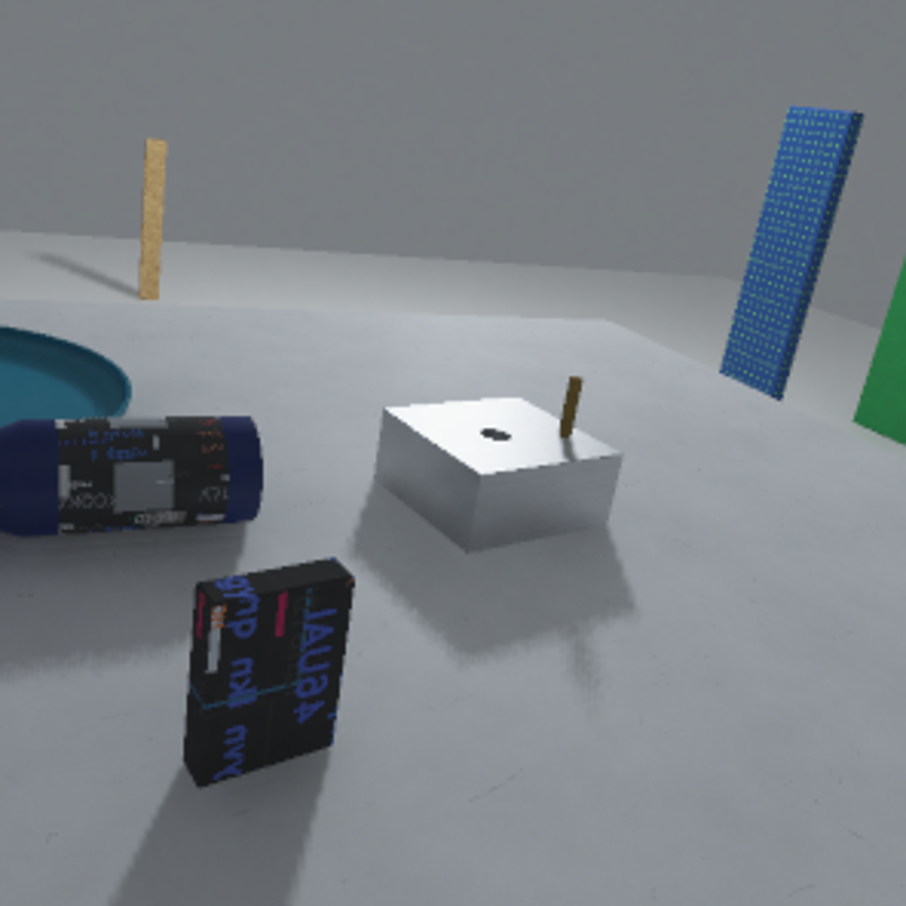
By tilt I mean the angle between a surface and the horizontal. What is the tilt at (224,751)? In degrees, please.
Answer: 90
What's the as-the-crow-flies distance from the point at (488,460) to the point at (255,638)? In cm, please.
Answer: 19.1
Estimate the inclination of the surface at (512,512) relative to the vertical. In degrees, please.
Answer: 0
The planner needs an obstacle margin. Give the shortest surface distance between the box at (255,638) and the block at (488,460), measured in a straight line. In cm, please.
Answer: 14.1
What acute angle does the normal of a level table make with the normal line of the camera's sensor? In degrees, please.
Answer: 68
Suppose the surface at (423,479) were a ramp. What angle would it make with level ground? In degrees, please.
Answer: 90
